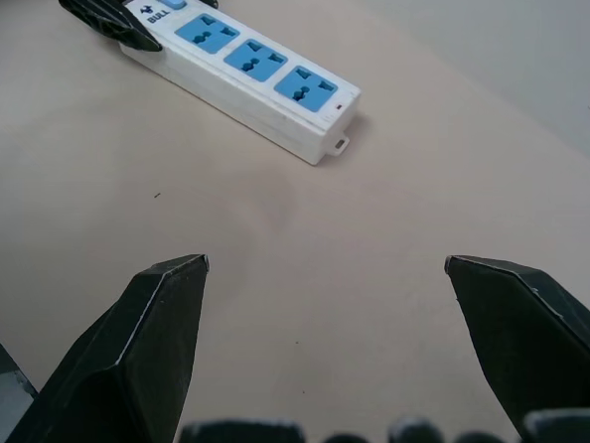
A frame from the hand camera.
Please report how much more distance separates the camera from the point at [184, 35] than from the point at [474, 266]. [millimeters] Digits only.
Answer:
188
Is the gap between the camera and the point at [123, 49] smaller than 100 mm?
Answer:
no
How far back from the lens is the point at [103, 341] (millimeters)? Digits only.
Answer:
61
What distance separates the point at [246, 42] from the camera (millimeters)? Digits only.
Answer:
284
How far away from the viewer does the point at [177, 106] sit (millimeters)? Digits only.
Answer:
287
